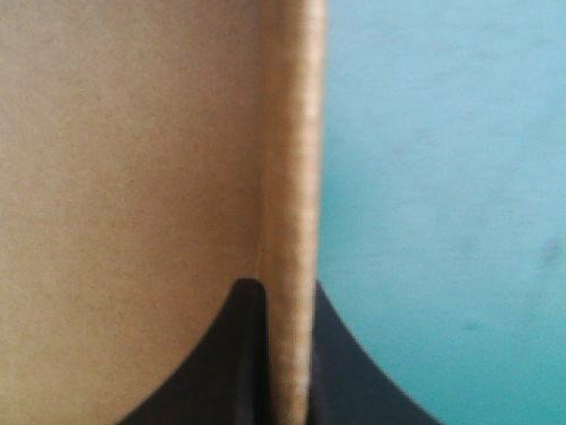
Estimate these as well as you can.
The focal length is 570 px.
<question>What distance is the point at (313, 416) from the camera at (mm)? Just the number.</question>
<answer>75</answer>
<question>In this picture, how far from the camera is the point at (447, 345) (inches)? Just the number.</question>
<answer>8.6</answer>
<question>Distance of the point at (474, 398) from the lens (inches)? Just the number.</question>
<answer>8.9</answer>
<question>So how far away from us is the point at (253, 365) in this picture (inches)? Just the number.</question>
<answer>3.4</answer>
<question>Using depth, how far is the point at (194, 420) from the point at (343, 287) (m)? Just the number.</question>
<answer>0.143</answer>
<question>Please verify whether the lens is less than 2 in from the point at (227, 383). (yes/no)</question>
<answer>no</answer>
